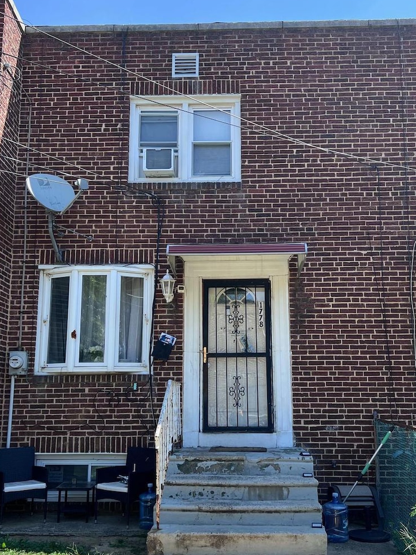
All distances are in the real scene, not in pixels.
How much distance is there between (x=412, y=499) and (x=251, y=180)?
4.66m

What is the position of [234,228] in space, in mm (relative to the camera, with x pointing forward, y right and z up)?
(8034, 371, 689)

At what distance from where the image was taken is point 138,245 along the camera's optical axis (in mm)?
7997

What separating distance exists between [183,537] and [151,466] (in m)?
1.60

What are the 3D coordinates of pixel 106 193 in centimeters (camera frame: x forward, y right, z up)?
(817, -145, 119)

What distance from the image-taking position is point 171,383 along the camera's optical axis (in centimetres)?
698

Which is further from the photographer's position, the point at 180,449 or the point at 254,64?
the point at 254,64

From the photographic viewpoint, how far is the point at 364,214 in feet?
26.3

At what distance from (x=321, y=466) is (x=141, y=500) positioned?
2372mm

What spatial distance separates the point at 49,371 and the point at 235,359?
2517 millimetres

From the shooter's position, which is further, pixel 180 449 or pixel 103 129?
pixel 103 129

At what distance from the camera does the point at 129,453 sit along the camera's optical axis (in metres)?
7.08

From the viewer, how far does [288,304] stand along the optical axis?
25.6 ft

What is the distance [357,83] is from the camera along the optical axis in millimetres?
8439

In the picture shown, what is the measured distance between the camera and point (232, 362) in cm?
781

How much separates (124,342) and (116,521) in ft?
7.53

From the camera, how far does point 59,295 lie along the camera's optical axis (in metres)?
7.97

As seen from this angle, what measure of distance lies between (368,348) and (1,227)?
5.21m

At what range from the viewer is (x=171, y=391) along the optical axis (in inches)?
272

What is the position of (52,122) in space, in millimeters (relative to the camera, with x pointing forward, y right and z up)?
(8426, -2258, 2244)
